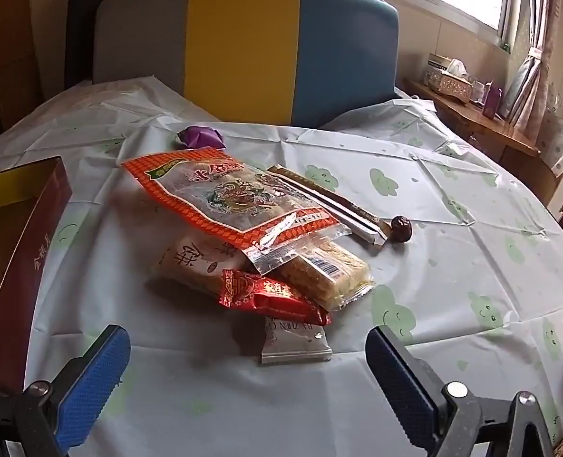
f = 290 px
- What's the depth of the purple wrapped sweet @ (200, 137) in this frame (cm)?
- about 38.1 centimeters
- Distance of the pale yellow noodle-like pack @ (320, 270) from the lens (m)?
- about 0.206 meters
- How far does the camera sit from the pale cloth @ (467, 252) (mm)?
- about 323 millimeters
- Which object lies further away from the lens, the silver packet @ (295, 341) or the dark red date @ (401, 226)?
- the dark red date
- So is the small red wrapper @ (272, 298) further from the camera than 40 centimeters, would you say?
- no
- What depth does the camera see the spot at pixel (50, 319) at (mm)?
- about 178 millimeters
